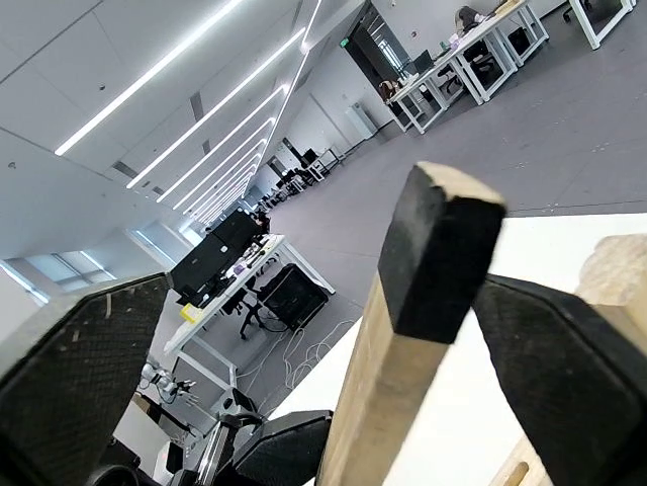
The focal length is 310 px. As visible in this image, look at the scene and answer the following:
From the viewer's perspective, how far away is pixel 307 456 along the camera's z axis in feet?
0.441

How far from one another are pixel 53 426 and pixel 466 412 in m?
0.414

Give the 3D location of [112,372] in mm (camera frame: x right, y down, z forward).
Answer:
(-46, 24, 69)

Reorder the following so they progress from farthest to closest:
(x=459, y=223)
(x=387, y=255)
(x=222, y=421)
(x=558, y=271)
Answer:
(x=558, y=271) > (x=222, y=421) > (x=387, y=255) > (x=459, y=223)

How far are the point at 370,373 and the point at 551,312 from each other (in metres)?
0.038

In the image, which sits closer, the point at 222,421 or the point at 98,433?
the point at 98,433

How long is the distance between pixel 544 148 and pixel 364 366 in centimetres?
247.8

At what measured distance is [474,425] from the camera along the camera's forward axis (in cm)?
35.0

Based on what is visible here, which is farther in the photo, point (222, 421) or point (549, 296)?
point (222, 421)

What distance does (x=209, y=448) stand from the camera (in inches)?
7.09

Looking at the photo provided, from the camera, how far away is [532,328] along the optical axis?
66 millimetres

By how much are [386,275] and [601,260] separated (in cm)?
11.5

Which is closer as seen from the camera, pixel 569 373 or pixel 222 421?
pixel 569 373

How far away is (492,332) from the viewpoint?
0.081 m

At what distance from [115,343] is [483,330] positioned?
0.304ft

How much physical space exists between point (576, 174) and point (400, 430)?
6.777 ft

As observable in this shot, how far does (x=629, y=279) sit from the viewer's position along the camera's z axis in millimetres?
110

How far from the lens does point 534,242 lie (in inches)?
19.07

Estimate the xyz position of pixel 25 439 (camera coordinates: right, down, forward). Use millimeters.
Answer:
(-46, 28, 47)

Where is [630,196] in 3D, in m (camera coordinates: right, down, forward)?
(1.293, -0.272, 1.267)

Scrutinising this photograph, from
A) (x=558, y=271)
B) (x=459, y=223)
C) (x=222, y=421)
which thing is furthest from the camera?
(x=558, y=271)

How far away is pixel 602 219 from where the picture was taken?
1.395 feet

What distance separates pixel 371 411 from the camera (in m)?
0.066
